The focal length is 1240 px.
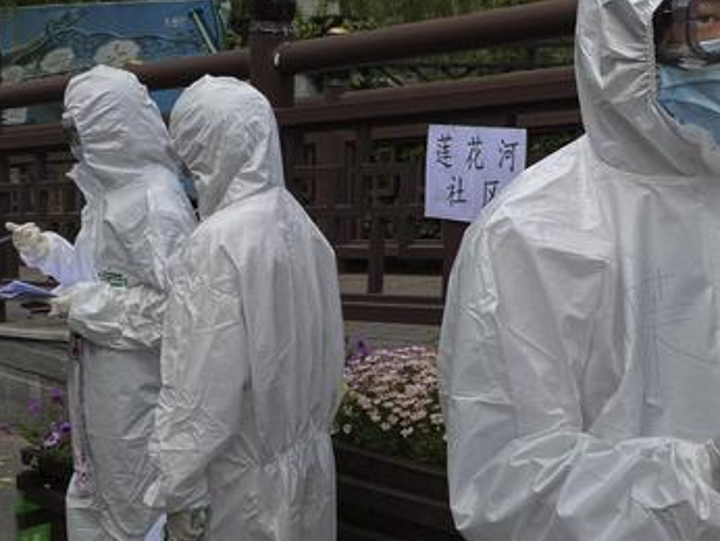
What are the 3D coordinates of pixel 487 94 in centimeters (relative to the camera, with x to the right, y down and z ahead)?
(40, -55, 390)

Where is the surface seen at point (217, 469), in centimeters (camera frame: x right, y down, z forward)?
(-33, 46, 288)

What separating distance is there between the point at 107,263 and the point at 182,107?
0.82 m

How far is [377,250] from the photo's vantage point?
4727 millimetres

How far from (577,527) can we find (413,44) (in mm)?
2916

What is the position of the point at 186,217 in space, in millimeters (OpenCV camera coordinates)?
(-531, -160, 3827)

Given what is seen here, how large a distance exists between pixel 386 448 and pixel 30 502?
2019mm

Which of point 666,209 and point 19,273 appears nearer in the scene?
point 666,209

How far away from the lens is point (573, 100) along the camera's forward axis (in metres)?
3.65

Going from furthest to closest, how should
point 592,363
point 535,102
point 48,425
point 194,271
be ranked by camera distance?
point 48,425
point 535,102
point 194,271
point 592,363

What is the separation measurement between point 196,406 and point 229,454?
19 centimetres

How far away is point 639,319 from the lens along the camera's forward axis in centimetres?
160

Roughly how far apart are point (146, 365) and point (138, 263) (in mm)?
310

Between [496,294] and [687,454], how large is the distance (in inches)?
12.6

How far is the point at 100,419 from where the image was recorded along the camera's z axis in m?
3.78

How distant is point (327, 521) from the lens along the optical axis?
10.0 ft

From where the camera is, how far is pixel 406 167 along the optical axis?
4.53 m

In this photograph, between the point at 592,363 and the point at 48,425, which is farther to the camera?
the point at 48,425

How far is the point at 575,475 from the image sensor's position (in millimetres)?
1476

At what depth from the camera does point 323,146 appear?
241 inches

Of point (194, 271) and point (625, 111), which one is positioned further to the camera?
point (194, 271)

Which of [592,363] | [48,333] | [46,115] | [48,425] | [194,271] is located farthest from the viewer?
[46,115]

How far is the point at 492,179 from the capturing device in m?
3.85
